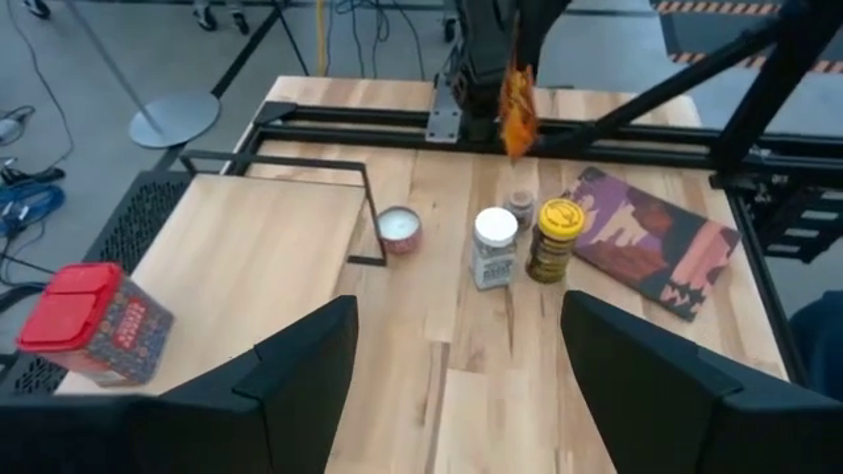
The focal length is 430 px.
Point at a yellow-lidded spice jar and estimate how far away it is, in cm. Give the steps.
Position in the image: (557, 228)
Opposite edges: (534, 234), (573, 247)
Size in pixels = sqrt((573 - 534)^2 + (247 - 234)^2) = 41 px
Real size: about 4.4 cm
Distance = focal length * real size / size in pixels = 430 * 4.4 / 41 = 46.1 cm
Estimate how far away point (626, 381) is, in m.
0.079
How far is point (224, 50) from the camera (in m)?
2.296
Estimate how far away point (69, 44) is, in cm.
242.2
